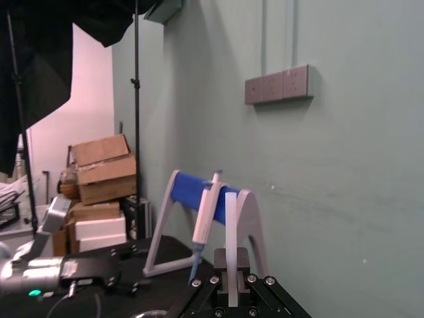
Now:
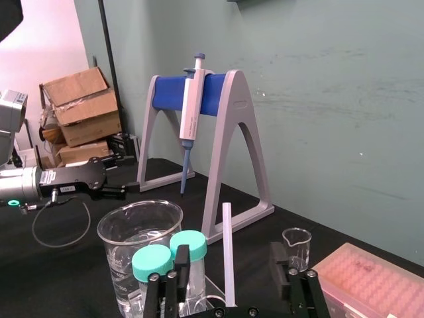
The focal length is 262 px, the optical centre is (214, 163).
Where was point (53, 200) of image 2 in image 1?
[70, 293]
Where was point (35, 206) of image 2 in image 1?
[51, 293]
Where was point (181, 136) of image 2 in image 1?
[194, 239]
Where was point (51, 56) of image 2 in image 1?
[83, 118]
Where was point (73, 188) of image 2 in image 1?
[90, 281]
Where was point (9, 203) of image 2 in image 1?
[30, 293]
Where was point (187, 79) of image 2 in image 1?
[204, 190]
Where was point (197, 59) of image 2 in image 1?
[216, 173]
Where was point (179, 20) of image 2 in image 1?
[202, 108]
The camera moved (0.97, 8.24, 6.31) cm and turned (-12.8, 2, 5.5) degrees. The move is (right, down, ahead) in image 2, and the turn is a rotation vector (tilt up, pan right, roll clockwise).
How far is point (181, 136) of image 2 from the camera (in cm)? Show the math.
In image 1: (194, 239)
Lens distortion: small
Corrected for the turn = (194, 239) rotated by (12.8, -2, -5.5) degrees = (190, 181)
Parallax in y = 181 − 136 = 45 px
Pixels from centre = 181 − 163 = 18 px
Depth = (focal length × move down − pixels from centre × move ahead) / parallax = (262 × 8.24 − 18 × 6.31) / 45 = (2158.88 − 113.58) / 45 = 2045.3 / 45 = 45.5 cm
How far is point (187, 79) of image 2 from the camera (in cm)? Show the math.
In image 1: (204, 190)
Lens distortion: small
Corrected for the turn = (204, 190) rotated by (12.8, -2, -5.5) degrees = (195, 133)
Parallax in y = 133 − 79 = 54 px
Pixels from centre = 133 − 163 = -30 px
Depth = (focal length × move down − pixels from centre × move ahead) / parallax = (262 × 8.24 − (-30) × 6.31) / 54 = (2158.88 − (-189.3)) / 54 = 2348.18 / 54 = 43.5 cm
